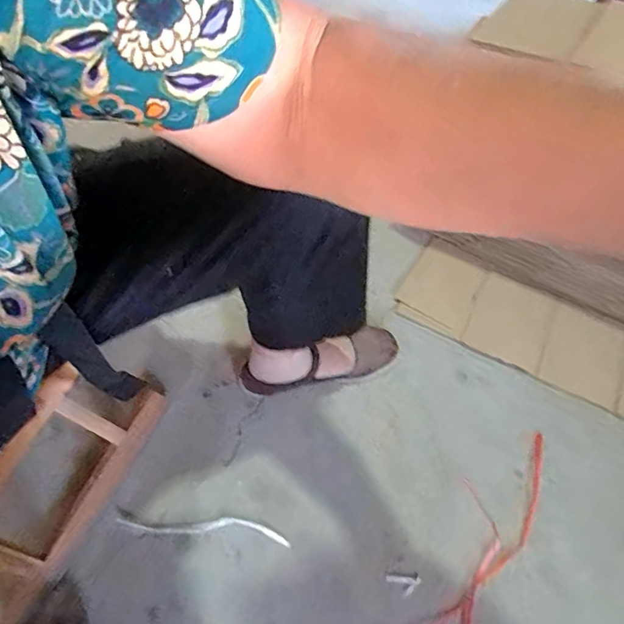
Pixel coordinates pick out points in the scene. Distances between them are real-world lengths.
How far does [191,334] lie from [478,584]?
487 mm

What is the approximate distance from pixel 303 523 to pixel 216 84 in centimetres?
54.8

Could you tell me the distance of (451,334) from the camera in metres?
0.71

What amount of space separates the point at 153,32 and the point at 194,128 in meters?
0.06

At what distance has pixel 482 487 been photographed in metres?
0.63

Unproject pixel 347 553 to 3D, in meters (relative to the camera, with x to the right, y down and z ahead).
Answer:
(0.043, 0.296, 0.601)

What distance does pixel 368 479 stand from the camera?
643mm

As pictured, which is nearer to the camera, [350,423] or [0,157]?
[0,157]

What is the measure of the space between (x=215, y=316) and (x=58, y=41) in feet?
1.78

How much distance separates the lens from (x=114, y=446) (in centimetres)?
62.5

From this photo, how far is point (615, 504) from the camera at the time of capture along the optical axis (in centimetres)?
61.0

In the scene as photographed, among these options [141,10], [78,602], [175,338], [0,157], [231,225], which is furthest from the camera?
[175,338]

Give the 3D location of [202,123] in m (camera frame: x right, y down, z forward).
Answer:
(-0.051, -0.088, 0.229)

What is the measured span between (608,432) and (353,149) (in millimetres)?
613

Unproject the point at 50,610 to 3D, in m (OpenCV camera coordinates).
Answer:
(-0.292, 0.334, 0.548)

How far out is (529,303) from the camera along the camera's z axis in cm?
71.5

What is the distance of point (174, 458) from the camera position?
64.2 centimetres

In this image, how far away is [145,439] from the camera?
64.6cm

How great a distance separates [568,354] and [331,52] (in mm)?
610

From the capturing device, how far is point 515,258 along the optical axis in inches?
28.81

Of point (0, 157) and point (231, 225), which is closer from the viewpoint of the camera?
point (0, 157)

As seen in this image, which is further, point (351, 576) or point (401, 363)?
point (401, 363)

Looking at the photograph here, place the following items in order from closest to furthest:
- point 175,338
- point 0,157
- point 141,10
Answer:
point 141,10
point 0,157
point 175,338
